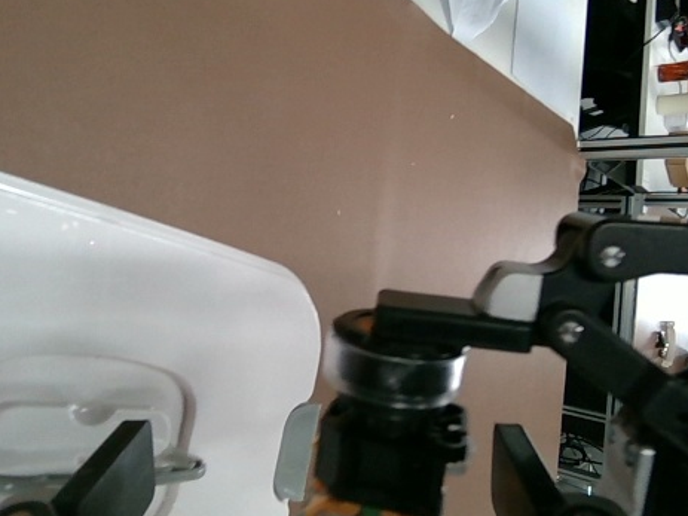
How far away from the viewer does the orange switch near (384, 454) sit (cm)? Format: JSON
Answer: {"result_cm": 20.0}
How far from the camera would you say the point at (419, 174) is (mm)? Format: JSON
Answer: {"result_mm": 778}
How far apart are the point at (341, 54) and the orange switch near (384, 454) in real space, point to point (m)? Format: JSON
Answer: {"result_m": 0.526}
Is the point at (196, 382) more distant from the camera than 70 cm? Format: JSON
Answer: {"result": false}
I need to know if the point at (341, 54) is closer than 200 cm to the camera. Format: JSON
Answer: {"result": true}
